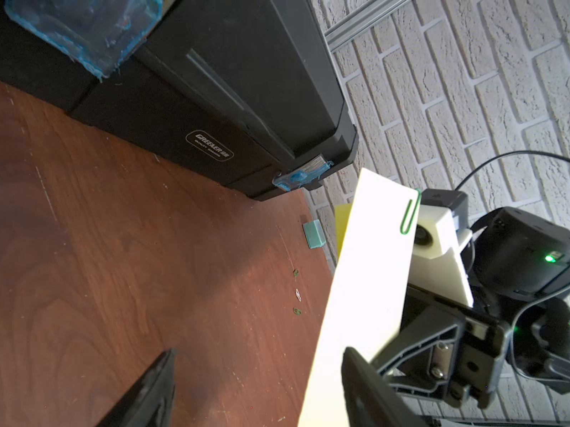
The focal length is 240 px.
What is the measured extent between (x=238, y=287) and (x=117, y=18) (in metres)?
0.254

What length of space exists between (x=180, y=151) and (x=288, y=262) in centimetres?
27.9

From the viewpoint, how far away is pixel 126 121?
0.186m

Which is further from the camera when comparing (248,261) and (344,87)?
(344,87)

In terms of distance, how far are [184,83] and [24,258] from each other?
0.460 ft

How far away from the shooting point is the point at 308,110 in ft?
0.765

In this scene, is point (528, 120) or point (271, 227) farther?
point (528, 120)

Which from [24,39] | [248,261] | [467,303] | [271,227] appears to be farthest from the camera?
[271,227]

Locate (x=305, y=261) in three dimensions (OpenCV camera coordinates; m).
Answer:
(0.041, 0.100, 0.529)

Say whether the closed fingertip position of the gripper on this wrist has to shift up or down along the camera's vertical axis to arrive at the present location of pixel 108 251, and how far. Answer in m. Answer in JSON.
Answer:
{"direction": "up", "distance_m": 0.026}

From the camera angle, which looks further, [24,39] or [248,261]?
[248,261]

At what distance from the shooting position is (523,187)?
57.2 centimetres

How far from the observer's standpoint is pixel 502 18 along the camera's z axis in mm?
552

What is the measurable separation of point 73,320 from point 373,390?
172 millimetres

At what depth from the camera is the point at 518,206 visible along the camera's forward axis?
57.9 centimetres

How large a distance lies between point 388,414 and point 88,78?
22.3 centimetres

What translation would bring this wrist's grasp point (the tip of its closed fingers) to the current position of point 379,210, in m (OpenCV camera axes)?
(0.065, -0.055, 0.056)

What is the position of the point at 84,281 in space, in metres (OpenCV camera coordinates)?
(-0.136, 0.043, 0.148)

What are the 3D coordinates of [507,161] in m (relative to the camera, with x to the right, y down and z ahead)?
(0.474, -0.105, 0.576)

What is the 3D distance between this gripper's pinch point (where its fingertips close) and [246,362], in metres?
0.205

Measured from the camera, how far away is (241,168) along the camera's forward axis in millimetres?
289

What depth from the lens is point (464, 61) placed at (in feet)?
1.897

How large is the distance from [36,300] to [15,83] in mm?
133

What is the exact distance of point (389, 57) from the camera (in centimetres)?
62.0

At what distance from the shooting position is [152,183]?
22.3 cm

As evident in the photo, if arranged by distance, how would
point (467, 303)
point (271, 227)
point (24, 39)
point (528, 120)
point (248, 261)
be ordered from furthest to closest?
point (528, 120) > point (271, 227) > point (248, 261) > point (467, 303) > point (24, 39)

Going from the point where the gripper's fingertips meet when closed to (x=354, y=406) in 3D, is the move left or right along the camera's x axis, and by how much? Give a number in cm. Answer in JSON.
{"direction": "right", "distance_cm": 3.3}
